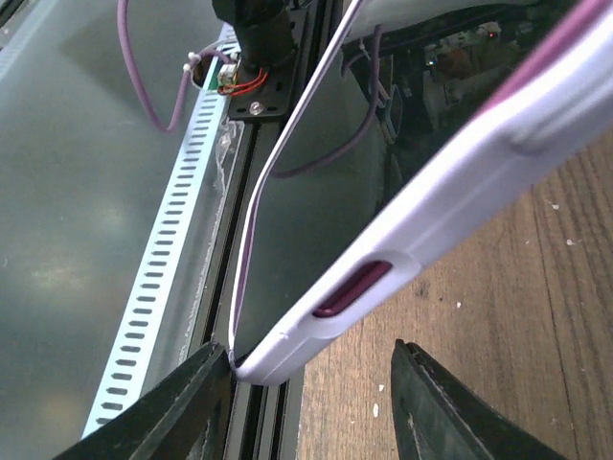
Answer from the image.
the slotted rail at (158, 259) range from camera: 0.349 meters
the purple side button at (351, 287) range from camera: 0.062 meters
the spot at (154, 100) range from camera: 0.464 meters
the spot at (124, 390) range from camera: 0.295 meters
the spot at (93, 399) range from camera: 0.297 meters
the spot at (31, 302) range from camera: 0.353 meters
